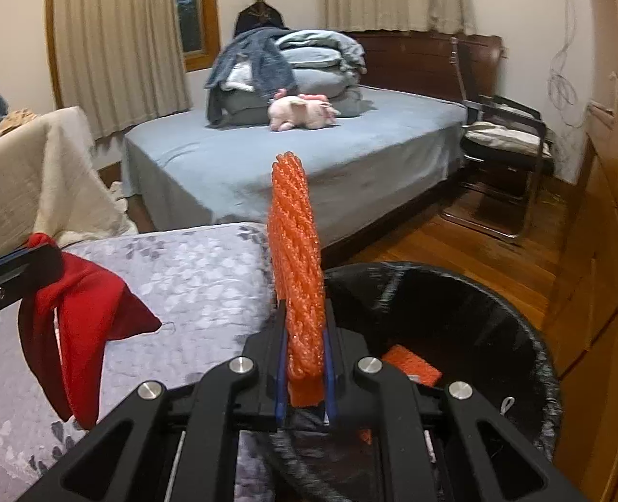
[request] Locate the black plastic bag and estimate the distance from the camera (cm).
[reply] (485, 307), 33.5 cm
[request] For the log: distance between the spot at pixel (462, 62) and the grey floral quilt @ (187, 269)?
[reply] 139.3 cm
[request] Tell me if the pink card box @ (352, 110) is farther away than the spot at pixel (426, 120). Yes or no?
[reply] I can't tell, because I don't see any pink card box.
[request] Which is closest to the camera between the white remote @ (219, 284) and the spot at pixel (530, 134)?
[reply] I can't spot any white remote.
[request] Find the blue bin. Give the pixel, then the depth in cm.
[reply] This image doesn't seem to have a blue bin in it.
